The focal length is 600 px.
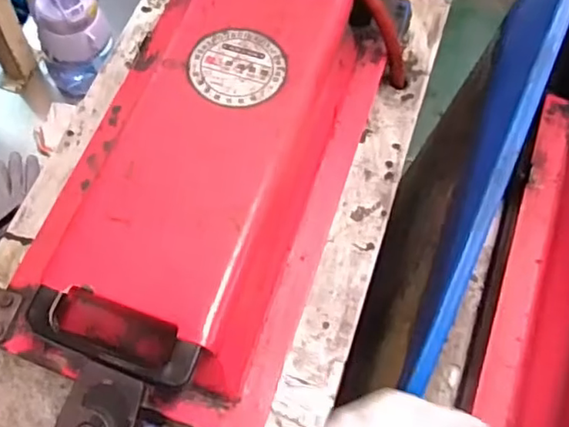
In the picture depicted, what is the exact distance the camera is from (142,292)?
19.40 inches

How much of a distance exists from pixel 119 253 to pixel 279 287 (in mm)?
168

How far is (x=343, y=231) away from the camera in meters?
0.685

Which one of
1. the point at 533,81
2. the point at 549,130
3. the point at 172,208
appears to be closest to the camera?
the point at 172,208

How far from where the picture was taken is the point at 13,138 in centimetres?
83.1

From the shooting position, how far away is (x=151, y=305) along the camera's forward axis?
48.9 centimetres

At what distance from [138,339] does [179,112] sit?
0.217 metres

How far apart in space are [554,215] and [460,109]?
27.6 centimetres

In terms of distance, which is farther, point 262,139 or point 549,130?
point 549,130

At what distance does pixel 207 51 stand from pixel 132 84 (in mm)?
131

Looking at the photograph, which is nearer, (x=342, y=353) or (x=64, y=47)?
(x=342, y=353)

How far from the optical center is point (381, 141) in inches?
29.26

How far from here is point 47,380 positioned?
1.885 feet

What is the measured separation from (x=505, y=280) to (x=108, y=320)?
0.394 meters

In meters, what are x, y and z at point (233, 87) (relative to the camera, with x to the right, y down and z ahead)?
(-0.052, -0.124, 0.584)

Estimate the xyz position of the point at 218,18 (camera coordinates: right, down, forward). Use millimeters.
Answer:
(-72, -206, 625)

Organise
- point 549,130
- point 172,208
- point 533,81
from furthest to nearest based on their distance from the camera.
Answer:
point 549,130, point 533,81, point 172,208

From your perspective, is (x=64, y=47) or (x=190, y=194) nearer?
(x=190, y=194)

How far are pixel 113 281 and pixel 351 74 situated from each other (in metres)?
0.383

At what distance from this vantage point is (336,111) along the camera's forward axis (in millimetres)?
688

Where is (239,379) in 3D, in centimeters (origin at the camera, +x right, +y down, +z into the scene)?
(-4.3, 15.2, 55.0)

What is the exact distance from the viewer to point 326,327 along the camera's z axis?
2.087 feet

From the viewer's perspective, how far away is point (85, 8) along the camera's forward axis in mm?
772
